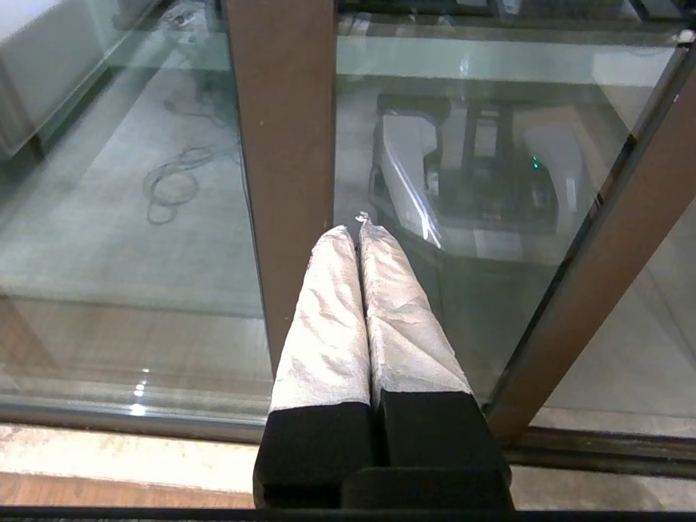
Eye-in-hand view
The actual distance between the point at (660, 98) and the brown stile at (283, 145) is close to 0.347 metres.
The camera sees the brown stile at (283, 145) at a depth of 0.400 metres.
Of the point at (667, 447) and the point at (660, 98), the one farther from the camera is the point at (667, 447).
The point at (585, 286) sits 0.641 metres from the camera.
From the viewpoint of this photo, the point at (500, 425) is 0.941 metres away.
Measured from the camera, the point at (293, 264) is 0.509 metres away.
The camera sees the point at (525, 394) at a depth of 0.858 metres.
